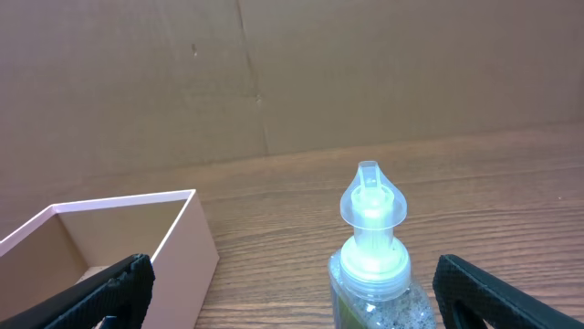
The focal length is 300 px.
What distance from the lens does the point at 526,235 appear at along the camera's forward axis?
33.7cm

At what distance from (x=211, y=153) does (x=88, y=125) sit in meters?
0.27

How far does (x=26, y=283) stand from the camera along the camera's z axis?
12.02 inches

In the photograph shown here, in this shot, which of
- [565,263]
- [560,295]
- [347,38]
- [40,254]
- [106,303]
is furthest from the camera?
[347,38]

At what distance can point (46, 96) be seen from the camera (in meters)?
0.61

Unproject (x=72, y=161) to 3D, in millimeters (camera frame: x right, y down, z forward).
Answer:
(-502, -4, 679)

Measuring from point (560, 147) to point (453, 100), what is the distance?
18.6cm

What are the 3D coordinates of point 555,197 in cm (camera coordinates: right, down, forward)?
(35.0, 4.6, 38.5)

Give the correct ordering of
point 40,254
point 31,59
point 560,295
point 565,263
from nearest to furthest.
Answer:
point 560,295
point 565,263
point 40,254
point 31,59

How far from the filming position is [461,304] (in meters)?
0.08

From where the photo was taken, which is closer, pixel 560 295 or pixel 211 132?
pixel 560 295

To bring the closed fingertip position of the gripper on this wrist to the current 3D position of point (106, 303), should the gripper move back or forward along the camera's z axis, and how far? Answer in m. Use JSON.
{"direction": "back", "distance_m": 0.021}

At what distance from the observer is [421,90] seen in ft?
1.86

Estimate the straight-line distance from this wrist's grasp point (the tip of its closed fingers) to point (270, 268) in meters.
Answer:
0.27

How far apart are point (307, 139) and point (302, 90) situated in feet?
0.33

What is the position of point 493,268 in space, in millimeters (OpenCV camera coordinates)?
(211, 109, 303)

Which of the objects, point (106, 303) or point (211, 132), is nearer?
point (106, 303)

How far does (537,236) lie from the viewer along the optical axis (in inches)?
13.11

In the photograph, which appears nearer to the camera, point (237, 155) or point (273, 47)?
point (273, 47)

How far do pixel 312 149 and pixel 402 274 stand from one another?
480 mm

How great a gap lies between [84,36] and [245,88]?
12.46 inches

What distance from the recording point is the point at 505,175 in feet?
1.47

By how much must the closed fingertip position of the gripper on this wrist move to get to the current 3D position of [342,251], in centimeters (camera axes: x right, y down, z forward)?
(3.3, 2.0, 8.7)

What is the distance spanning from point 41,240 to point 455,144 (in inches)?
25.65

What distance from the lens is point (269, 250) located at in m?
0.38

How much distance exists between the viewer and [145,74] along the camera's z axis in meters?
0.58

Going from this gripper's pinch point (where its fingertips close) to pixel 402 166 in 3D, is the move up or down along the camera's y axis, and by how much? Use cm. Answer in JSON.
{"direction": "up", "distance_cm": 2.8}
